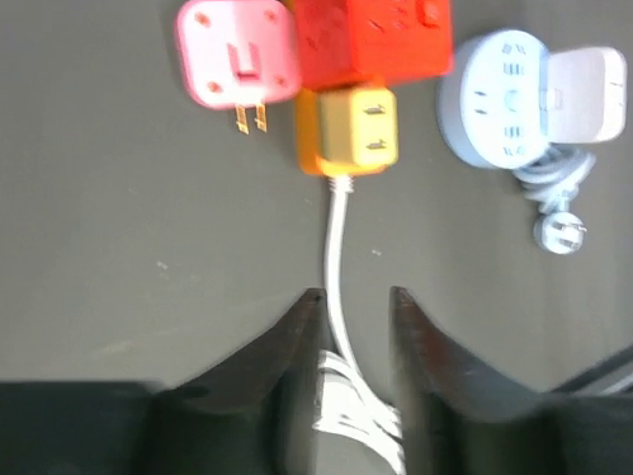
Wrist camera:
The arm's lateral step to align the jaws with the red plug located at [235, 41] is 6.8 cm to the left.
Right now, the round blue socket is 25.5 cm from the gripper tips.
